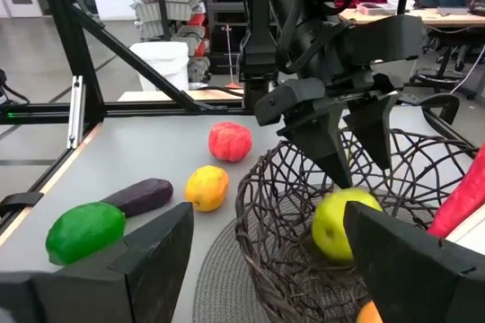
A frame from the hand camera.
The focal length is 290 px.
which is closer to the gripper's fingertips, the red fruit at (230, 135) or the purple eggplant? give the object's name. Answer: the purple eggplant
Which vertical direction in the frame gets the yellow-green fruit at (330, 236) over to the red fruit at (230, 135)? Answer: up
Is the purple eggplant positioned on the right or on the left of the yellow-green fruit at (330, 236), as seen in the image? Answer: left
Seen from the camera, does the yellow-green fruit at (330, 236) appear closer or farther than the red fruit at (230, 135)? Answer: closer
